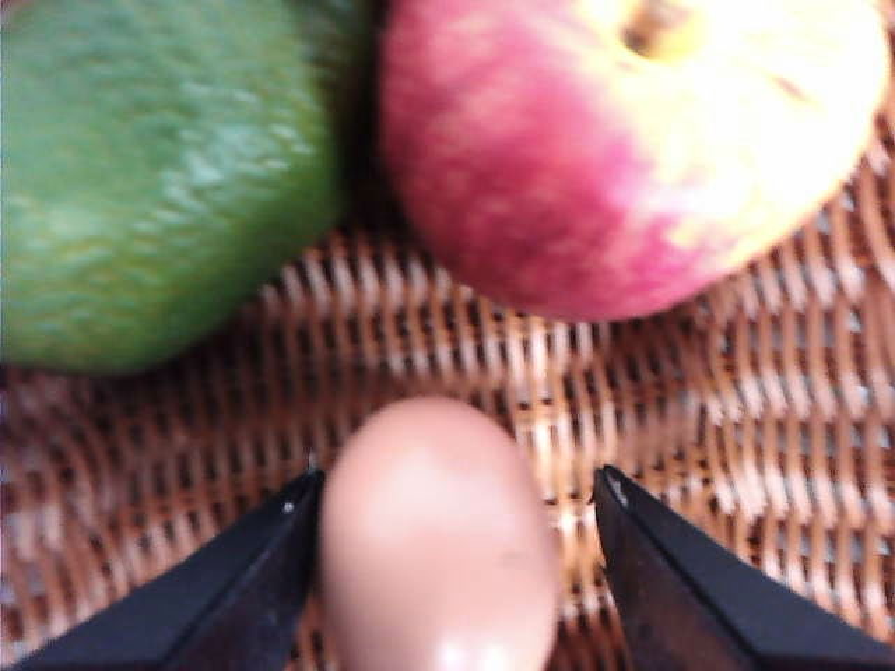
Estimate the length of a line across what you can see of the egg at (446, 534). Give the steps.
Actual span ≈ 4.1 cm
Opposite edges: (320, 534), (554, 534)
Span in the image = 554 - 320 = 234 px
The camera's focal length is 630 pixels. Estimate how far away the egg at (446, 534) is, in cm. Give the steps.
Depth = focal length × actual span / span in the image = 630 × 4.1 / 234 = 11.0 cm
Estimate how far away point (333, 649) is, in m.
0.106
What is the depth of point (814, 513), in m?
0.128
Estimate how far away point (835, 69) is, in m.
0.077
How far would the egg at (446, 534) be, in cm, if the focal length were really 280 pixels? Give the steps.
Depth = focal length × actual span / span in the image = 280 × 4.1 / 234 = 4.9 cm
